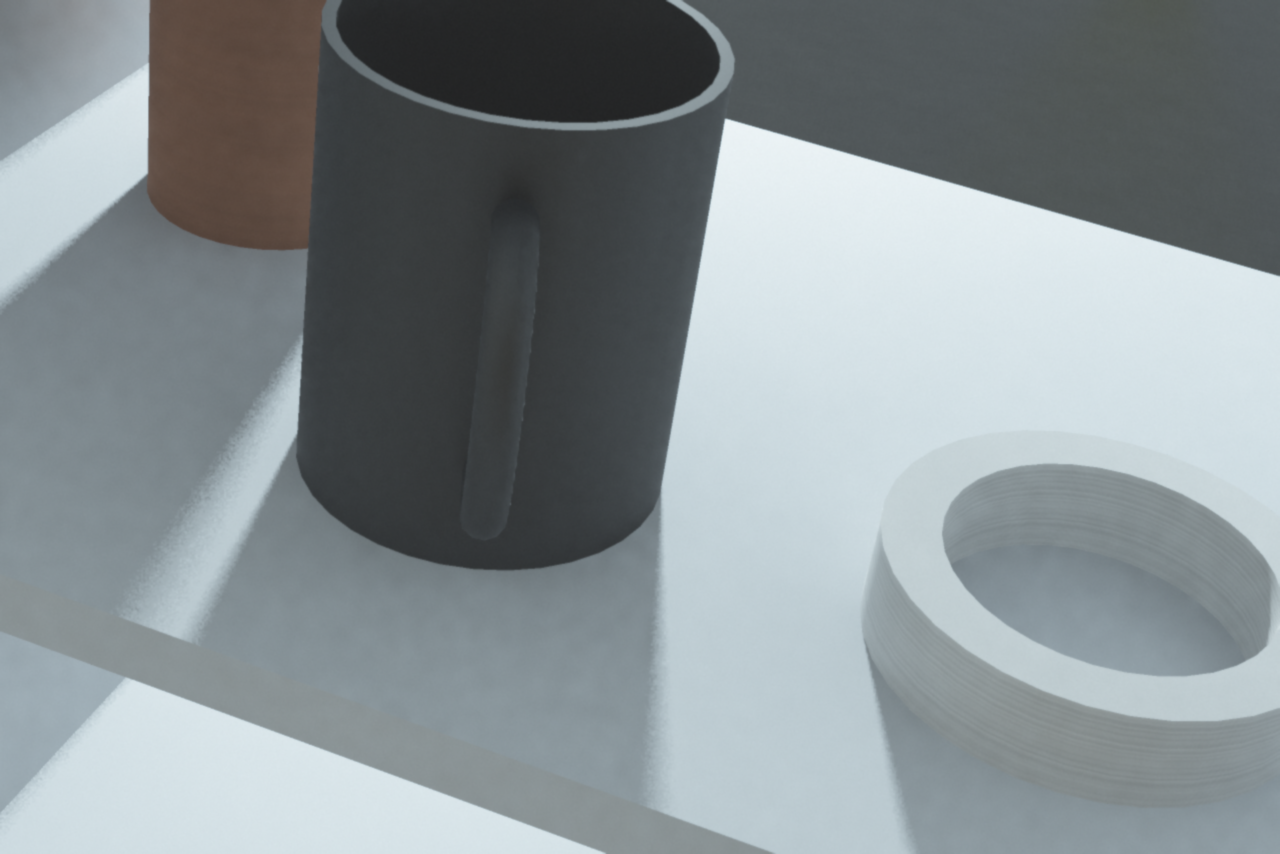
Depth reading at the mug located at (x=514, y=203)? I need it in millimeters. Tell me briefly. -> 432 millimeters from the camera.
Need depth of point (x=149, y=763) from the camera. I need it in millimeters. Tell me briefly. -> I'd estimate 766 millimeters.
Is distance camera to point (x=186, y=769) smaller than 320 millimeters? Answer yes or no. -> no
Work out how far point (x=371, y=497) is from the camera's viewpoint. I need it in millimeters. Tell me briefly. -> It's 485 millimeters away.
